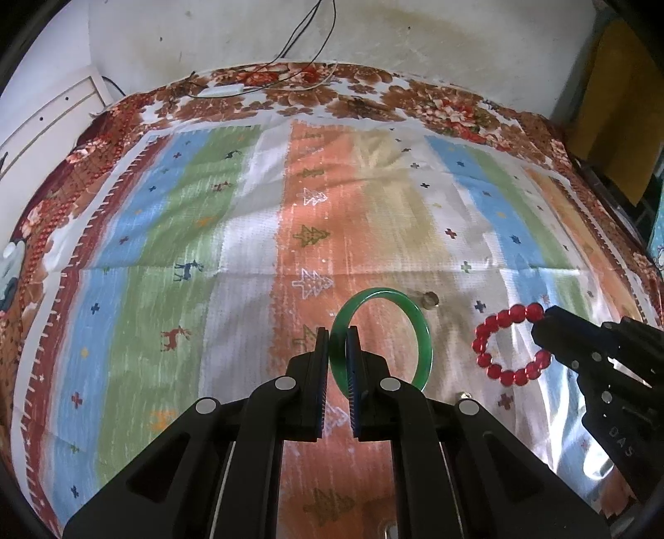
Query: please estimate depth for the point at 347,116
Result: 54 cm.
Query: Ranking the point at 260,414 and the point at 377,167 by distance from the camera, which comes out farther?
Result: The point at 377,167.
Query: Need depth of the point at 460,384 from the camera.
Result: 21 cm.
